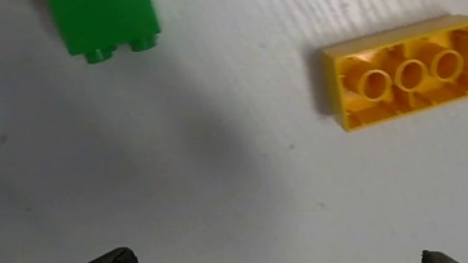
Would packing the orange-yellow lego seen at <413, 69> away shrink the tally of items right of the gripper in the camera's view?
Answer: Yes
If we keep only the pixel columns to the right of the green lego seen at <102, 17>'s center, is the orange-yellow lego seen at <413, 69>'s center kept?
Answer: Yes
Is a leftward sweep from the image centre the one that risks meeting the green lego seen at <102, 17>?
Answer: Yes
